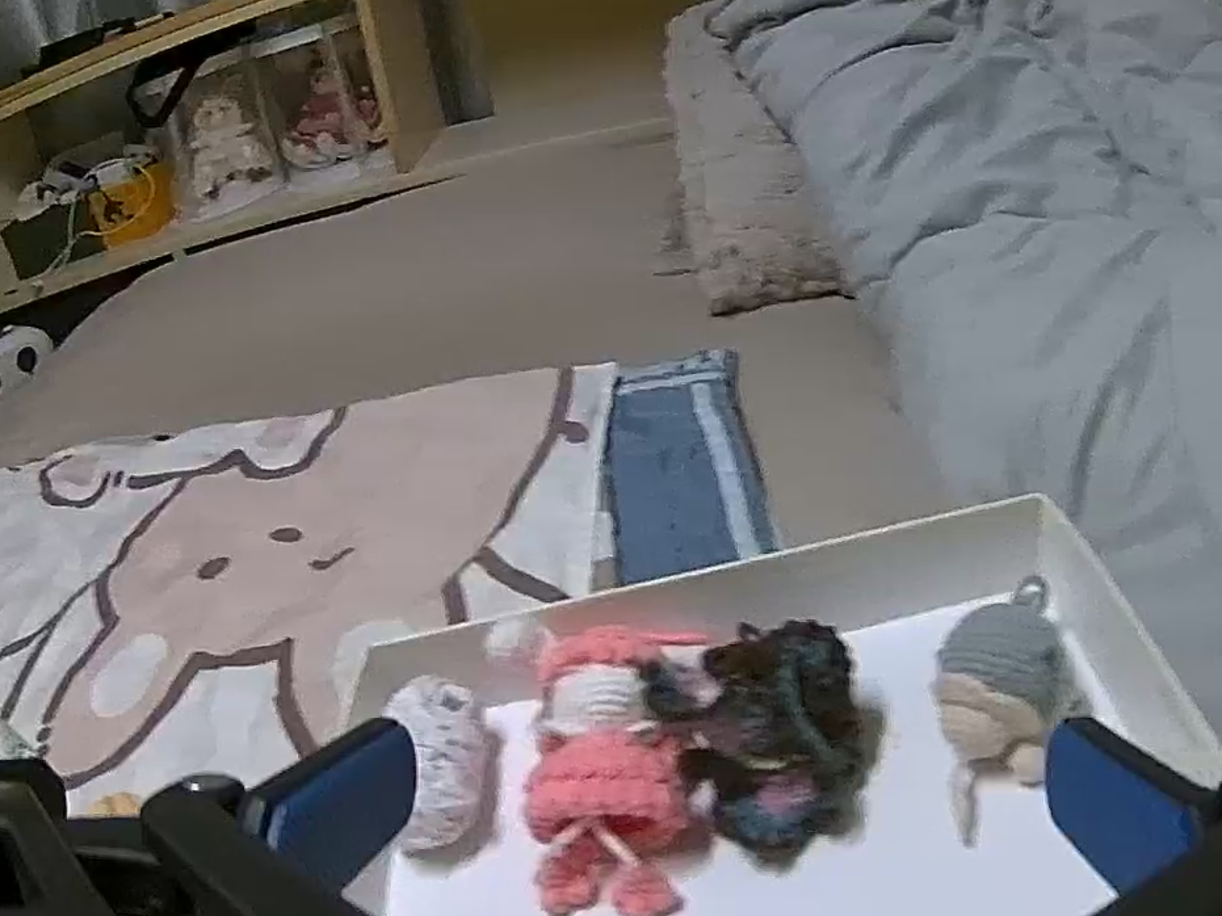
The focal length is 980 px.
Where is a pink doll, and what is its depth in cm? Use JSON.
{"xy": [604, 797], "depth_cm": 33.0}
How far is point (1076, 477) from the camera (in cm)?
42.0
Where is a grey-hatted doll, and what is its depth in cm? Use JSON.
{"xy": [1006, 684], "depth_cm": 34.3}
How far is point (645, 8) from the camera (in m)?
1.250
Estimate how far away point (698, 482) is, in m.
0.557
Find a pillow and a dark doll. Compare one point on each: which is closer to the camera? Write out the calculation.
Pillow: at (751, 222), depth ≈ 77.9 cm
Dark doll: at (786, 743), depth ≈ 33.9 cm
Depths: 33.9 < 77.9
Closer: dark doll
